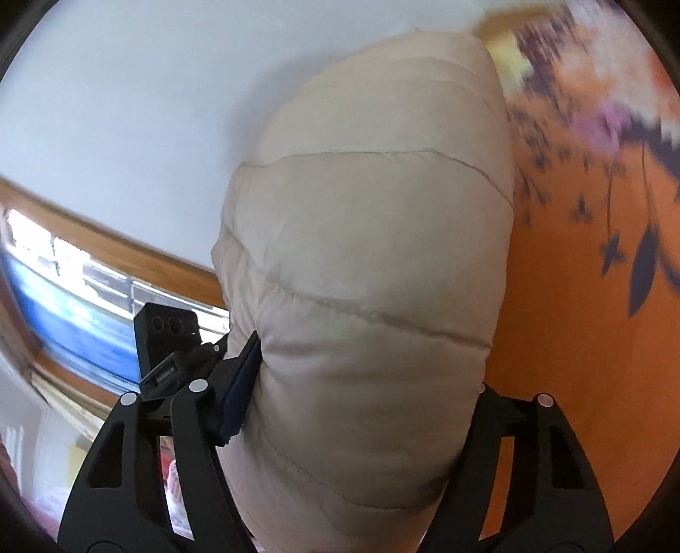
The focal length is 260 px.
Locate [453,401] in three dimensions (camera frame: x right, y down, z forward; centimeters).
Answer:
(3.3, 3.6, 6.1)

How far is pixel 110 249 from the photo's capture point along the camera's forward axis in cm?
46.8

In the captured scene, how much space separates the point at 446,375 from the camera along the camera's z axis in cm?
6.1

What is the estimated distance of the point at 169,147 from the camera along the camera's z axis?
356 mm

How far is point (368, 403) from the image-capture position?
0.063 m

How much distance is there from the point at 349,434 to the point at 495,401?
0.050 meters

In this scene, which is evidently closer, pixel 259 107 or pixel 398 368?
pixel 398 368

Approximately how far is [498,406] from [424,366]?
0.037 metres

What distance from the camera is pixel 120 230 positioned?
1.462 ft

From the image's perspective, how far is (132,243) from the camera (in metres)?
0.478

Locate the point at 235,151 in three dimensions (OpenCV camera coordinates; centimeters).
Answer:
(-16.5, -20.5, 38.3)

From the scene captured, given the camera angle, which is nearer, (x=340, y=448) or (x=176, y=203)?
(x=340, y=448)

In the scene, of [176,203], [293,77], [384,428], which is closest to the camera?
[384,428]

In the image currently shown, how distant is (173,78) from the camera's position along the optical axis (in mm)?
273

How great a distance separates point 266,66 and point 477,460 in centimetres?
46.2

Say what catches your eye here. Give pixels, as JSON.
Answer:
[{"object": "wood-framed window", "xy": [85, 289]}, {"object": "jacket", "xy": [374, 264]}]

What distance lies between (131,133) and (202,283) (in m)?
0.371

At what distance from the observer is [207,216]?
1.497ft
